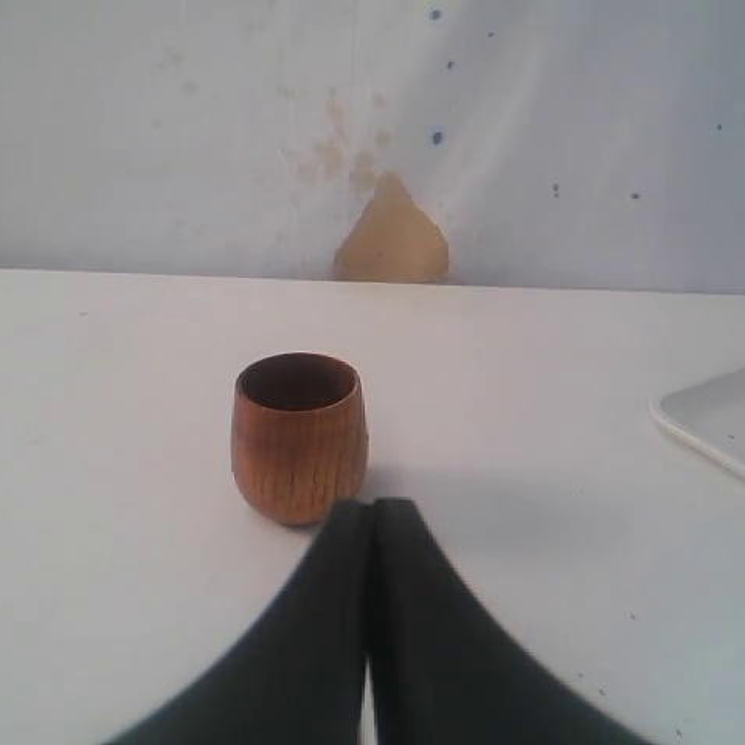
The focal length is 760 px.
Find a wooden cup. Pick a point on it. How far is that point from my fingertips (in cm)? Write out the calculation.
Where the fingertips would meet: at (369, 542), depth ≈ 12.0 cm
Wooden cup: at (301, 440), depth ≈ 37.6 cm
Forward = object depth − fingertip depth = 37.6 − 12.0 = 25.6 cm
Right of the fingertips ≈ -3.0 cm
Down from the fingertips ≈ 1.8 cm
Total distance = √(forward² + right² + down²) = √(25.6² + (-3.0)² + 1.8²) = 25.8 cm
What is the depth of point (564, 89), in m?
0.641
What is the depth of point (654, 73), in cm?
63.3
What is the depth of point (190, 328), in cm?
61.7
